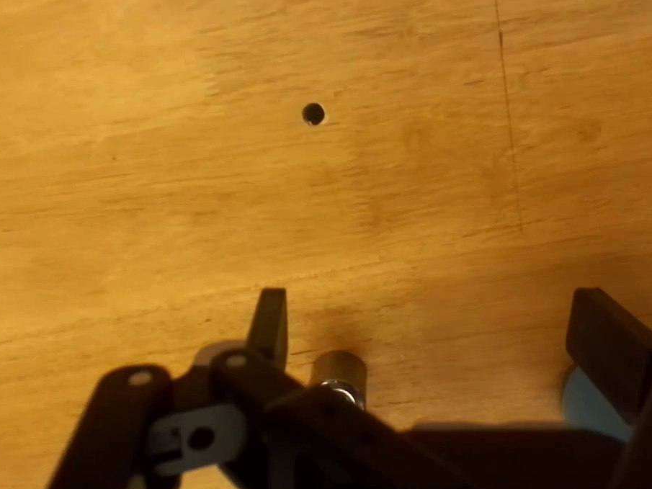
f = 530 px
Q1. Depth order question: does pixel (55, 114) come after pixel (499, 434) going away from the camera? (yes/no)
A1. Yes

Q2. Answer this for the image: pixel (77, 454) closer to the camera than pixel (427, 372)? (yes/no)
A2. Yes

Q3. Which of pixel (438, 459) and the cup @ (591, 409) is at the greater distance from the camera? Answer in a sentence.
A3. Comparing how far pixel (438, 459) and the cup @ (591, 409) are from the camera, the farther is the cup @ (591, 409).

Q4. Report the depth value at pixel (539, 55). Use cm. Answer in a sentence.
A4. Pixel (539, 55) is at a depth of 20.6cm.

